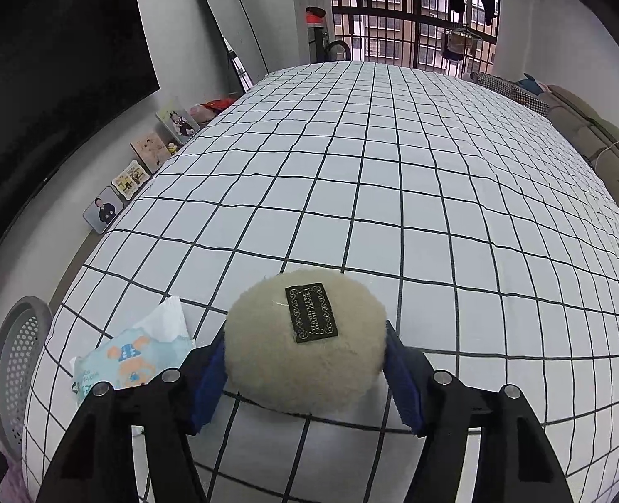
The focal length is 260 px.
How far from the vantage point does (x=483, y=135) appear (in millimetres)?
298

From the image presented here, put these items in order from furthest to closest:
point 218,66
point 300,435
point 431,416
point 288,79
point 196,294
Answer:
1. point 218,66
2. point 288,79
3. point 196,294
4. point 300,435
5. point 431,416

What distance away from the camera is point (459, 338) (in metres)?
0.126

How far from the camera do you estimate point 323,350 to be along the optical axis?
0.286 ft

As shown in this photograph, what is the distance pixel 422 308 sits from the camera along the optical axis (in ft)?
0.462

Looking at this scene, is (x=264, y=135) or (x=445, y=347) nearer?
(x=445, y=347)

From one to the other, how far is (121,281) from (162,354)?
10.0 cm

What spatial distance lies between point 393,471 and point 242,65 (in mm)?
1985

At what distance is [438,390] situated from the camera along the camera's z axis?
6.5 cm

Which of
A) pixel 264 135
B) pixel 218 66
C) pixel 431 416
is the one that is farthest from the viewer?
pixel 218 66

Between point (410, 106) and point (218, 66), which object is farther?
point (218, 66)

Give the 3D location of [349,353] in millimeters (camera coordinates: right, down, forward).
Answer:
(15, 37, 88)

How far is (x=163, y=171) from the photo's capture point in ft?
0.871

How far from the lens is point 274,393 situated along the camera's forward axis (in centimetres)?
8.7

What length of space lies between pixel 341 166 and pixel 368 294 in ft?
0.538

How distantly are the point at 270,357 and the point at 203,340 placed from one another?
0.071 meters

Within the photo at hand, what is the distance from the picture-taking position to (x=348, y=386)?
0.287 ft

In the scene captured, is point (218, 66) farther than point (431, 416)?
Yes

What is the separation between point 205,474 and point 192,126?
146.8 centimetres

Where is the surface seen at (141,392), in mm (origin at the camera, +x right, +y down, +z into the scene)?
(-57, 47, 63)

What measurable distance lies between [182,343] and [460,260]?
185 mm

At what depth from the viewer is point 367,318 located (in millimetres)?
97

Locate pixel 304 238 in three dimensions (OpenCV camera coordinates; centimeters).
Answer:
(-0.4, -0.9, 18.2)
